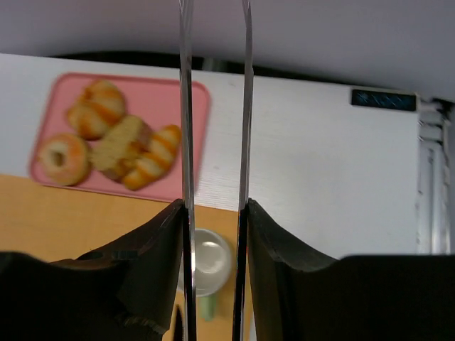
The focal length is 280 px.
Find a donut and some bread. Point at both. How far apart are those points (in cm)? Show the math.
Donut: at (64, 153), depth ≈ 46.8 cm
Bread: at (114, 155), depth ≈ 44.0 cm
Difference in the image plane ≈ 9.8 cm
Depth difference = 46.8 - 44.0 = 2.8 cm
Distance = √(difference in the image plane² + depth difference²) = √(9.8² + 2.8²) = 10.2 cm
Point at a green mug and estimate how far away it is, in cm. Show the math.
Pixel: (214, 256)
Edges: (213, 231), (213, 317)
Size in pixels = 317 - 231 = 86 px
Real size ≈ 11.1 cm
Depth = focal length × real size / size in pixels = 280 × 11.1 / 86 = 36.1 cm
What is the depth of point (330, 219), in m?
0.437
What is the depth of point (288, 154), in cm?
46.8
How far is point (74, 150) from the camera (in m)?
0.466
